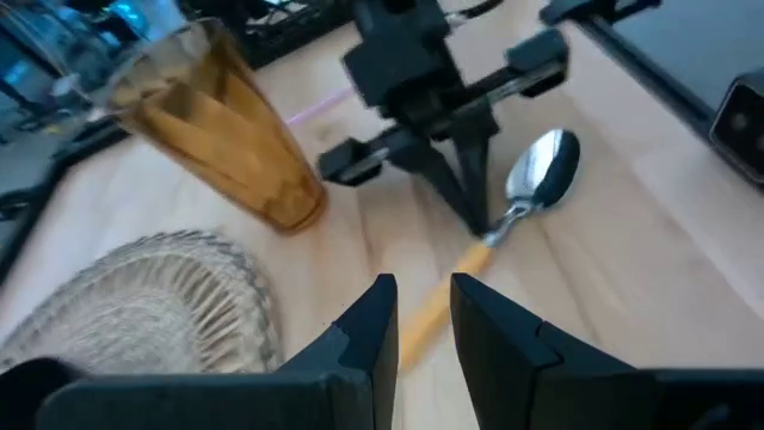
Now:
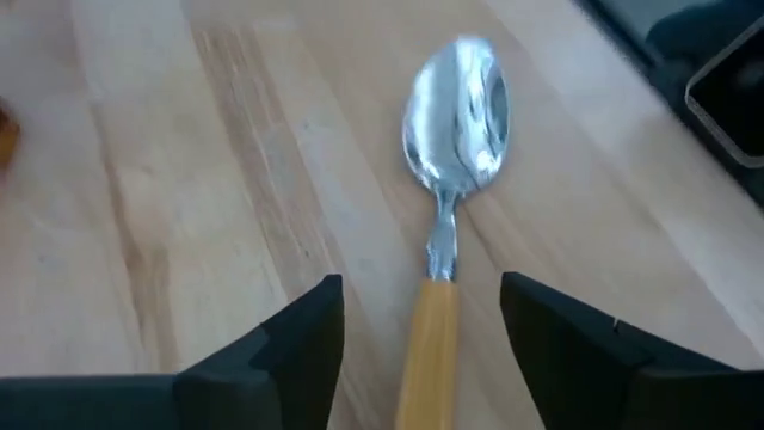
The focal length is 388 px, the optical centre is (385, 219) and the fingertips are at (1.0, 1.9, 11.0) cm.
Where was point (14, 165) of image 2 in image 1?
[325, 209]
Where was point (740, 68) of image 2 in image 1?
[733, 116]
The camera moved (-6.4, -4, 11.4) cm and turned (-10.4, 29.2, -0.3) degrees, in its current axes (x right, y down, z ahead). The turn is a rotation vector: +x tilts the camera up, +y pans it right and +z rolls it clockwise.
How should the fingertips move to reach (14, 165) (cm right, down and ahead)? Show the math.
In image 1: (325, 209)
Lens distortion: too large to triangulate
Depth by eye ≈ 14.3 cm
Right of the camera = (x - centre x) × depth / focal length = (14 - 385) × 14.3 / 388 = -13.7 cm
Down from the camera = (y - centre y) × depth / focal length = (165 - 219) × 14.3 / 388 = -2.0 cm
Offset = (right, down, depth) - fingertips = (-13.7, -2.0, 14.3) - (1.0, 1.9, 11.0) = (-14.7, -3.9, 3.3) cm
If I closed now, would that point be between the fingertips? no
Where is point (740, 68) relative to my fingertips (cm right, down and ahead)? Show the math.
In image 1: (733, 116)
Lens distortion: small
With the camera's turn undone = (733, 116) rotated by (10.4, -29.2, 0.3) degrees = (482, 72)
Shift in x = 482 - 740 = -258 px
Pixels from centre = 482 - 385 = 97 px
Depth = (focal length × move right - pixels from centre × move ahead) / shift = (388 × (-6.4) - 97 × 11.4) / (-258) = (-2483.2 - 1105.8) / (-258) = -3589 / (-258) = 13.9 cm
Right of the camera ≈ 12.9 cm
Down from the camera ≈ -5.5 cm
Offset = (right, down, depth) - fingertips = (12.9, -5.5, 13.9) - (1.0, 1.9, 11.0) = (11.9, -7.4, 2.9) cm
If I closed now, would that point be between the fingertips? no
